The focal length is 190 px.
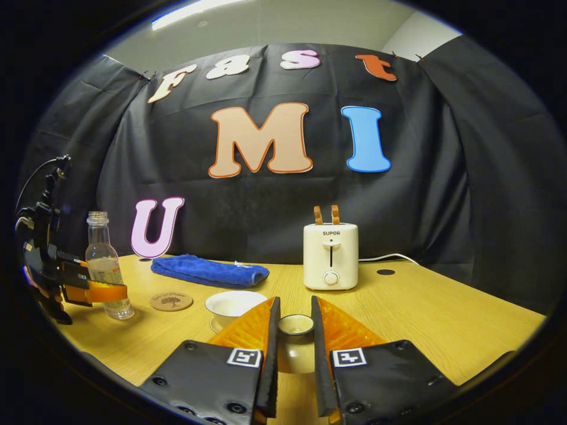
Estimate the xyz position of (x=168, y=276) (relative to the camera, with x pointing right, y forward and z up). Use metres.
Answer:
(-0.359, 0.479, -0.218)

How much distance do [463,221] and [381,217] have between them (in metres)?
0.343

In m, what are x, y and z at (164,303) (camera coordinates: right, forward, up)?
(-0.254, 0.298, -0.210)

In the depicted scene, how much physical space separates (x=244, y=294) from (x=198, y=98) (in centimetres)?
100.0

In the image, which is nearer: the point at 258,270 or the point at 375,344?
the point at 375,344

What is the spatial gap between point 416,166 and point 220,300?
0.810 meters

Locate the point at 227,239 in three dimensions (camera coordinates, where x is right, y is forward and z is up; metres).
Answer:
(-0.232, 0.744, -0.125)

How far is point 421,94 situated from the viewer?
0.588m

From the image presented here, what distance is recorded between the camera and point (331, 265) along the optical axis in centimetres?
40.5

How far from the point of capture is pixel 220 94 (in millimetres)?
722

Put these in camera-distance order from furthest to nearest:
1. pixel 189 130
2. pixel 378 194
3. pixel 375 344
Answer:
pixel 189 130
pixel 378 194
pixel 375 344

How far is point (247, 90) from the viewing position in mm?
707

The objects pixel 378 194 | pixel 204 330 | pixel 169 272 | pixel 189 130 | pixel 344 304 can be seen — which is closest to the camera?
pixel 204 330

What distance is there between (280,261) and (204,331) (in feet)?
1.682

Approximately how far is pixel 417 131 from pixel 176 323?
1053mm

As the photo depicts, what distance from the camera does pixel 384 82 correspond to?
0.654m

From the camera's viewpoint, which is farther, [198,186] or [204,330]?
[198,186]

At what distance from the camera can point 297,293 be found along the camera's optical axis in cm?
42.4

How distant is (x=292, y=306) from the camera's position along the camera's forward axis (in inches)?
13.52

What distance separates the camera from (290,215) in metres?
0.710

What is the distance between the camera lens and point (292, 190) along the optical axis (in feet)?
2.288

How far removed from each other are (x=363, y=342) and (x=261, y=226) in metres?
0.671

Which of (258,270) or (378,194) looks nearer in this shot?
(258,270)
